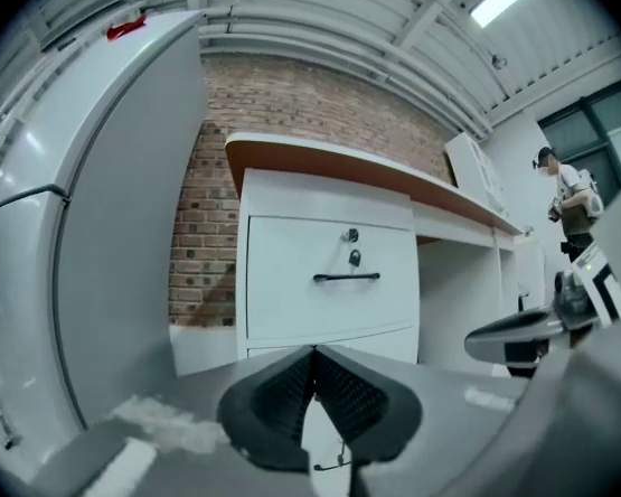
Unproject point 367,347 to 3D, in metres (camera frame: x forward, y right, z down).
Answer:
(0.245, 0.095, 0.162)

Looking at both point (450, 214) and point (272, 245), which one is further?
point (450, 214)

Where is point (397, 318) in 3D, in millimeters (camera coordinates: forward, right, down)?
(269, 157, 124)

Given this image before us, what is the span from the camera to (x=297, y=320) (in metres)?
0.225

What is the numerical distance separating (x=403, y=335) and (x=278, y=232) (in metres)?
0.285

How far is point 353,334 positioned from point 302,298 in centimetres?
10.1

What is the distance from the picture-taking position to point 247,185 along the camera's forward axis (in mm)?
241

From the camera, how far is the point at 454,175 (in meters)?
1.392

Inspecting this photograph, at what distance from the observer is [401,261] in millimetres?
290

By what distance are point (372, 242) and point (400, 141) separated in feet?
4.701

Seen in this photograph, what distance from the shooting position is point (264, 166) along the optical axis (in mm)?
243

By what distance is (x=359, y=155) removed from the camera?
0.228 m

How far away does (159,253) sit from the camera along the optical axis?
500 millimetres

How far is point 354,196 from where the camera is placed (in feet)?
0.935

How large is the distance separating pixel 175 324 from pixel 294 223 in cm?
75.4

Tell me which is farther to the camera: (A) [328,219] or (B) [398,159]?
(B) [398,159]

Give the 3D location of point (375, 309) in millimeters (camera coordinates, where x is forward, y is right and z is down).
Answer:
(260, 108, 100)

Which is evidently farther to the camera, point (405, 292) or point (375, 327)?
point (405, 292)

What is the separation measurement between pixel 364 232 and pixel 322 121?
3.638 ft

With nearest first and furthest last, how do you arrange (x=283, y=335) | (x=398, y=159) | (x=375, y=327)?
(x=283, y=335)
(x=375, y=327)
(x=398, y=159)

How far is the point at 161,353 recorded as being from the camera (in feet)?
1.449

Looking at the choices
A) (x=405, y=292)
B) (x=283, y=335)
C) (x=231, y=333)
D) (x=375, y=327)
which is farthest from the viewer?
(x=231, y=333)

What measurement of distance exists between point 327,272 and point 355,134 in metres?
1.204
